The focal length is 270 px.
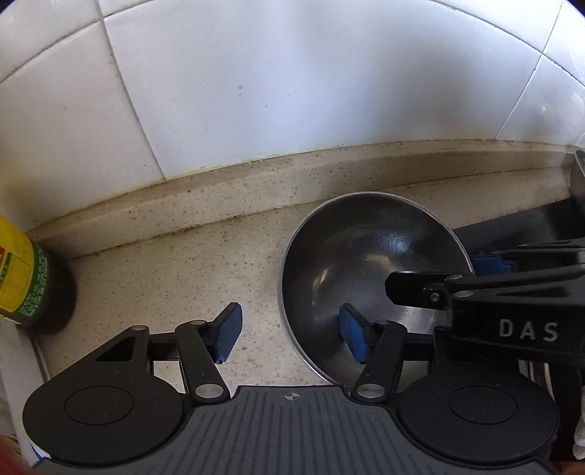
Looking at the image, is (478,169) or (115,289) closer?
(115,289)

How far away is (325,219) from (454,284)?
85 millimetres

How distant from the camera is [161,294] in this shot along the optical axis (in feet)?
0.595

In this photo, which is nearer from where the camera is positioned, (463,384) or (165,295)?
(463,384)

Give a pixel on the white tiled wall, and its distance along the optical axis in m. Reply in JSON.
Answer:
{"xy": [255, 91], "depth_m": 0.136}

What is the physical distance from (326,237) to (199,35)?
0.437 feet

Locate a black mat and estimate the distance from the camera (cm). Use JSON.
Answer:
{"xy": [512, 223], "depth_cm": 21.6}

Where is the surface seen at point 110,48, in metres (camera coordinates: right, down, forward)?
(-0.087, -0.096, 0.082)

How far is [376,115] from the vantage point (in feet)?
0.565

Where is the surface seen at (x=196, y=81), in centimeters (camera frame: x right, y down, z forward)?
(-5.1, -8.8, 11.9)

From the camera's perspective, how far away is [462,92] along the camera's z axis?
16.0 centimetres

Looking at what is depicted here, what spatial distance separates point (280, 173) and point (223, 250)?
70 mm

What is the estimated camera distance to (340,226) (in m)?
0.162

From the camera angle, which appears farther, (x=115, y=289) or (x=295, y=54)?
(x=115, y=289)

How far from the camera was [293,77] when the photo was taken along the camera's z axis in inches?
5.25

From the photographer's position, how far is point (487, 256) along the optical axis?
5.15 inches

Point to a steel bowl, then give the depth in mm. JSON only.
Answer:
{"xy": [365, 249], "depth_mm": 167}

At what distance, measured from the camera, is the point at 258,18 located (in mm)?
96

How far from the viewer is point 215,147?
0.540 ft

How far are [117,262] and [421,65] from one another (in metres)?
0.269
